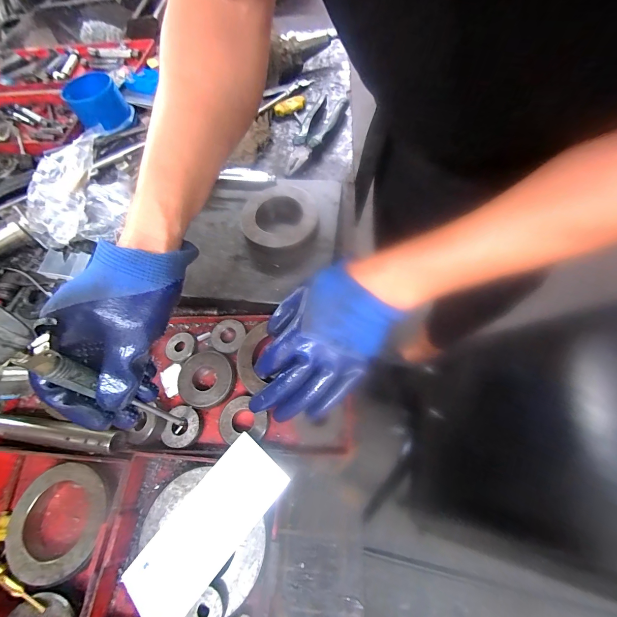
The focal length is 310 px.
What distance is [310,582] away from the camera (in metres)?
0.27

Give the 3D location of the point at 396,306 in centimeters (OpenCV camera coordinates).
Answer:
(7.7, -0.2, 26.8)

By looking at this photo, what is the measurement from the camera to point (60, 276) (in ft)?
1.40

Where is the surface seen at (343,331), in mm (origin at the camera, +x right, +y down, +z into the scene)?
(31, 21, 273)

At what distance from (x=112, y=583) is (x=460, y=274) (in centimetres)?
40.6

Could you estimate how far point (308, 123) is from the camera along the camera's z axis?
0.51 metres

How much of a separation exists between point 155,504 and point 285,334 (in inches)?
7.75

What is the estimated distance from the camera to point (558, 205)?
0.22 m

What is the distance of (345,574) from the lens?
266 millimetres

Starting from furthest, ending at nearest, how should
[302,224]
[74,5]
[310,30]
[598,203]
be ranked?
[74,5]
[310,30]
[302,224]
[598,203]

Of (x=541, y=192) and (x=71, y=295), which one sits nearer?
(x=71, y=295)

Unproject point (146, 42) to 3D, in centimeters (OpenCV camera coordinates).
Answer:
(-34.9, -57.4, 66.4)

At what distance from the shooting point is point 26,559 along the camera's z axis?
0.28 metres

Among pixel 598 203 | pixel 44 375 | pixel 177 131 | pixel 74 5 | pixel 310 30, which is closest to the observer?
pixel 44 375

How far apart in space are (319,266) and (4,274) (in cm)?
46.5

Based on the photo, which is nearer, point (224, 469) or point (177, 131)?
point (177, 131)

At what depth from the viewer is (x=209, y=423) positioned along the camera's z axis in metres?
0.33

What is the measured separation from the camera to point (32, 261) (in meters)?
0.46

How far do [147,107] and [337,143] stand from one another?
15.49 inches

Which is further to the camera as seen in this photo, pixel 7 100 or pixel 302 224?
pixel 7 100

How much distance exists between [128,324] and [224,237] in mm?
226

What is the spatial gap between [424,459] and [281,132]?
558 millimetres

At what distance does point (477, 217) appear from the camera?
0.25 meters
